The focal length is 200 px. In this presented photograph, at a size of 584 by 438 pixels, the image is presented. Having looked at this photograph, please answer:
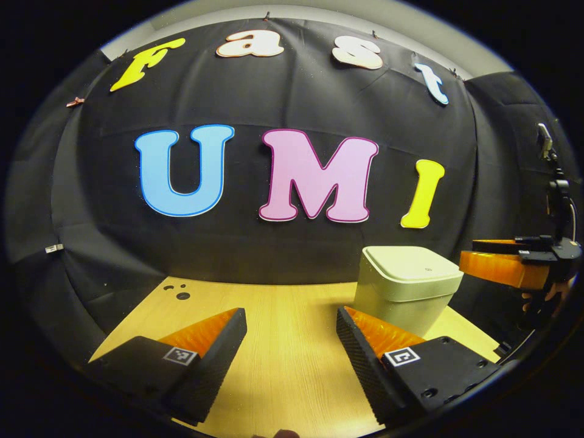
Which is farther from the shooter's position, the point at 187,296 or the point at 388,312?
the point at 187,296

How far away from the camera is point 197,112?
17.70 inches

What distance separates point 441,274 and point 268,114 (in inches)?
24.48

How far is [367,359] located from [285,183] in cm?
52.5

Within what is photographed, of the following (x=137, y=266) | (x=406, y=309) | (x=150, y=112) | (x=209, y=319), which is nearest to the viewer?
(x=209, y=319)

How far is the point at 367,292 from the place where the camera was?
0.389 meters

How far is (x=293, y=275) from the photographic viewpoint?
2.181ft

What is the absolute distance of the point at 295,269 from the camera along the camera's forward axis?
655 mm

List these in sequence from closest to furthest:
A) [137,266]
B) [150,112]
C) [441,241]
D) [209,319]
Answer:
[209,319]
[150,112]
[137,266]
[441,241]

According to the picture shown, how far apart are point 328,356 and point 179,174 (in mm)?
694

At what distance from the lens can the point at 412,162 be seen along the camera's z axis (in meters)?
0.585

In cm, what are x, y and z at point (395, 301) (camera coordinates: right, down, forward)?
(18.7, 16.7, 28.7)

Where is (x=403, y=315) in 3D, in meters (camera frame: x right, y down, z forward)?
(0.220, 0.212, 0.292)

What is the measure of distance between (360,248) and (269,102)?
629mm

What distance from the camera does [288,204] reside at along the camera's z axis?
0.571 m

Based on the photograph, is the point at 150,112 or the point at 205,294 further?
the point at 205,294

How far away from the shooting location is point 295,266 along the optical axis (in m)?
0.651

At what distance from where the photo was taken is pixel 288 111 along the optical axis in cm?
49.3

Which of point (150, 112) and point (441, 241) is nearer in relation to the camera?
point (150, 112)

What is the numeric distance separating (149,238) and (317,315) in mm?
632

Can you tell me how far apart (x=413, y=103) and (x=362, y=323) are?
2.675 ft

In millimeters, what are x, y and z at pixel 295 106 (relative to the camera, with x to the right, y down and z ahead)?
(14, -382, 491)

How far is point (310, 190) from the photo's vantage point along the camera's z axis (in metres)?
0.567
